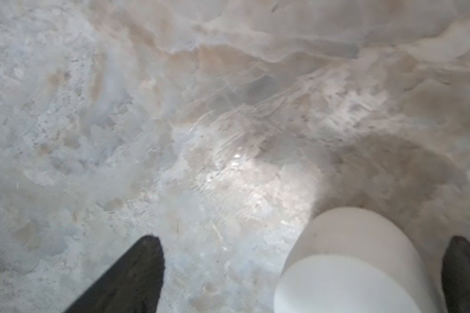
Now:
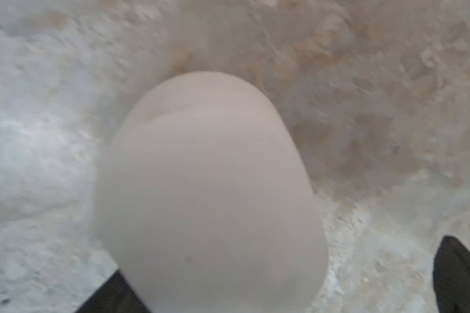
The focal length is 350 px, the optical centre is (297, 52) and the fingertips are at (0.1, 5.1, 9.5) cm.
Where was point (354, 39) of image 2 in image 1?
[274, 209]
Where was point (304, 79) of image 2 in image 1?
[247, 237]
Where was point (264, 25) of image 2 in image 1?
[212, 201]
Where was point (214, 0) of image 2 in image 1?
[181, 187]
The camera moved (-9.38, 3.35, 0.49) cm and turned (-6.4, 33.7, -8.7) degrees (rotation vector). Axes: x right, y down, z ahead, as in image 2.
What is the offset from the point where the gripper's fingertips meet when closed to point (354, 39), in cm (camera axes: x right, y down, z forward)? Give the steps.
Same point in image 1: (274, 209)
Lens distortion: small
With the camera's turn undone = (274, 209) rotated by (6.4, -33.7, 8.7) degrees = (8, 174)
Shift in x = 8 − 354 = -346 px
Pixels from centre = 8 − 297 = -289 px
Depth = (focal length × move right − pixels from centre × move ahead) ÷ shift = (350 × (-9.38) − (-289) × 0.49) ÷ (-346) = (-3283 − (-141.61)) ÷ (-346) = -3141.39 ÷ (-346) = 9.1 cm
Right of the camera = (x − centre x) × depth ÷ focal length = (354 − 297) × 9.1 ÷ 350 = 1.5 cm
Down from the camera = (y − centre y) × depth ÷ focal length = (39 − 52) × 9.1 ÷ 350 = -0.3 cm
From the fingertips = (right, down, depth) − fingertips = (1.5, -0.3, 9.1) − (0.1, 5.1, 9.5) = (1.4, -5.4, -0.4) cm
Between the fingers? no
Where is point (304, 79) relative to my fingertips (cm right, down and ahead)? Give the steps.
Same point in image 1: (247, 237)
Lens distortion: small
With the camera's turn undone = (247, 237) rotated by (6.4, -33.7, 8.7) degrees = (-41, 212)
Shift in x = -41 − 304 = -345 px
Pixels from centre = -41 − 297 = -338 px
Depth = (focal length × move right − pixels from centre × move ahead) ÷ shift = (350 × (-9.38) − (-338) × 0.49) ÷ (-345) = (-3283 − (-165.62)) ÷ (-345) = -3117.38 ÷ (-345) = 9.0 cm
Right of the camera = (x − centre x) × depth ÷ focal length = (304 − 297) × 9.0 ÷ 350 = 0.2 cm
Down from the camera = (y − centre y) × depth ÷ focal length = (79 − 52) × 9.0 ÷ 350 = 0.7 cm
From the fingertips = (right, down, depth) − fingertips = (0.2, 0.7, 9.0) − (0.1, 5.1, 9.5) = (0.1, -4.4, -0.5) cm
Between the fingers? no
